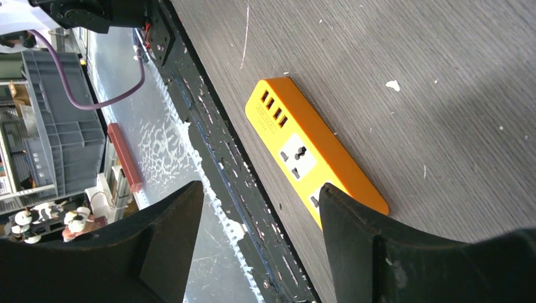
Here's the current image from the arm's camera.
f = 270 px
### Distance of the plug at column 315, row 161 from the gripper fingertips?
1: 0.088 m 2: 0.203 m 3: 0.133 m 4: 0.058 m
1

